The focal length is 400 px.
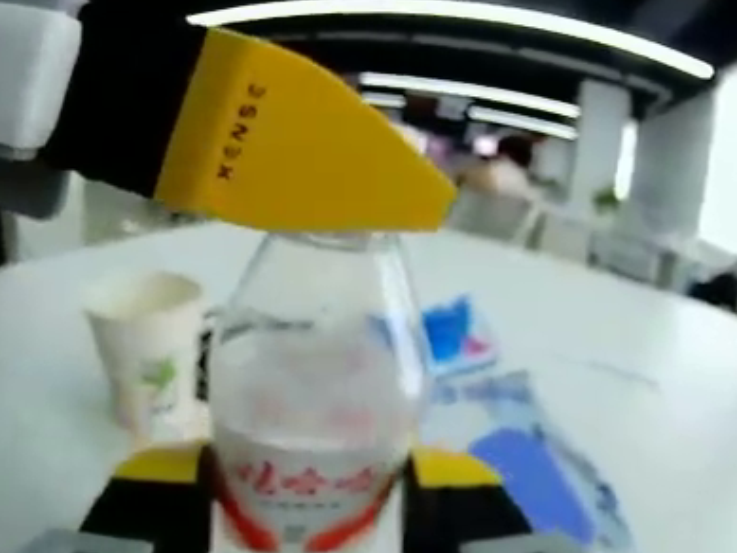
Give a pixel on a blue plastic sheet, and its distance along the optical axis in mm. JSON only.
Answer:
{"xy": [552, 489], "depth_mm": 197}

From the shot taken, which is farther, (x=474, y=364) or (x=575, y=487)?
(x=474, y=364)

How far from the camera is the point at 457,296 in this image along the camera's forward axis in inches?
21.23

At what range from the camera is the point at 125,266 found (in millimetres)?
438

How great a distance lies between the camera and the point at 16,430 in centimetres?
15.5

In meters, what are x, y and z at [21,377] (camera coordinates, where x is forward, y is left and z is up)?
(0.198, 0.240, -0.075)

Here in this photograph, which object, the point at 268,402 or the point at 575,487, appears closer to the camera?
the point at 268,402

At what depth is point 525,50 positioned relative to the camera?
4308 mm

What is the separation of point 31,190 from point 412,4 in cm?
399.2

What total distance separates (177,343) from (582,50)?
5671 mm

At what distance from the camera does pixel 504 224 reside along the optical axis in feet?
6.115

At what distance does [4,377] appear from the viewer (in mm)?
190

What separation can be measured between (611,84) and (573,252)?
3.495 m

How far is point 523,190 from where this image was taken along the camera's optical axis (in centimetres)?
178.0

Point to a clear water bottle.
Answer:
[307,432]

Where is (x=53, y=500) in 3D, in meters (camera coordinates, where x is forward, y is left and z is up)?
(0.128, 0.147, -0.113)

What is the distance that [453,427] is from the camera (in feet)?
0.821

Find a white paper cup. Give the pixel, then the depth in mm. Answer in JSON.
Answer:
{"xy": [144, 343], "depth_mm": 176}

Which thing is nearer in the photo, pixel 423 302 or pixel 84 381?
pixel 84 381

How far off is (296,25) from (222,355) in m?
5.672
